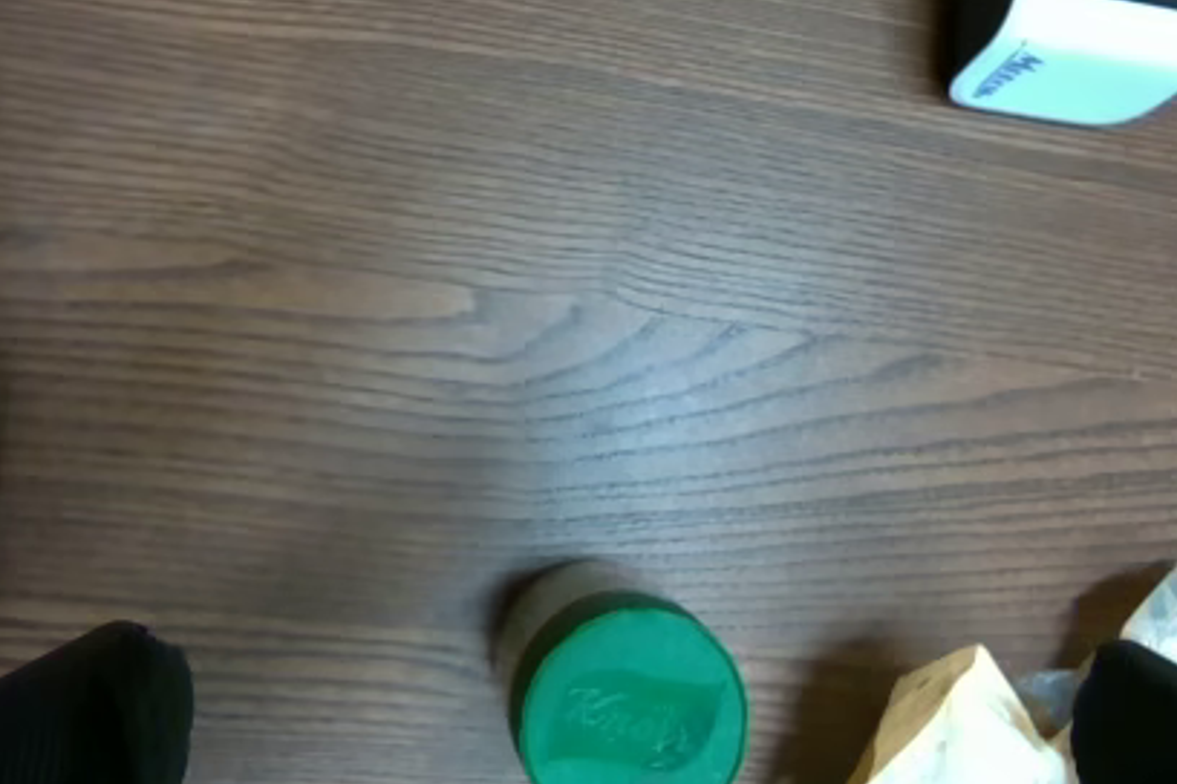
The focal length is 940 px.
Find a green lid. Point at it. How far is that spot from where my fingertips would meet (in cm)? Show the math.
Where the fingertips would meet: pixel (612, 682), depth ~ 9.5 cm
Green lid: pixel (633, 696), depth ~ 25.9 cm
Ahead = object depth - fingertip depth = 25.9 - 9.5 = 16.4 cm
Right of the fingertips ~ 0.4 cm
Down from the fingertips ~ 6.2 cm
Total distance = sqrt(ahead**2 + right**2 + down**2) = sqrt(16.4**2 + 0.4**2 + 6.2**2) = 17.5 cm
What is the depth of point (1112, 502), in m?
0.389
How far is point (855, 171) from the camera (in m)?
0.376
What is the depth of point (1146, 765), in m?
0.084
